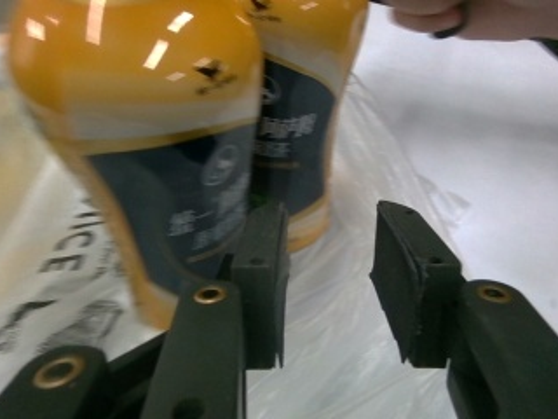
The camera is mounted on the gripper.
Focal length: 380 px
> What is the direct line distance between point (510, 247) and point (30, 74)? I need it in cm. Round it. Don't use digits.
Twenty-three centimetres
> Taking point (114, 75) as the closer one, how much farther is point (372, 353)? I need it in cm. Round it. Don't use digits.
Nine centimetres
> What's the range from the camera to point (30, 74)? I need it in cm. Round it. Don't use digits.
Eight centimetres
